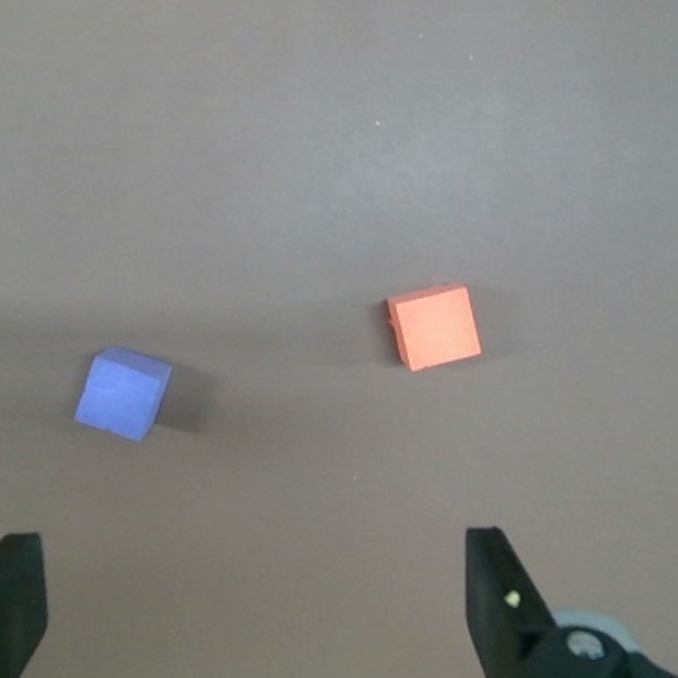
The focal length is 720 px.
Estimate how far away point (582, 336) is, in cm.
66.2
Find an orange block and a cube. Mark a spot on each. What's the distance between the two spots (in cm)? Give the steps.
Orange block: at (434, 323), depth ≈ 60.4 cm
Cube: at (125, 382), depth ≈ 61.0 cm
Difference in the image plane ≈ 26.7 cm
Depth difference = 61.0 - 60.4 = 0.6 cm
Total distance = √(difference in the image plane² + depth difference²) = √(26.7² + 0.6²) = 26.7 cm
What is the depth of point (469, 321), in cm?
60.4
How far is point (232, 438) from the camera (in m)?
0.672
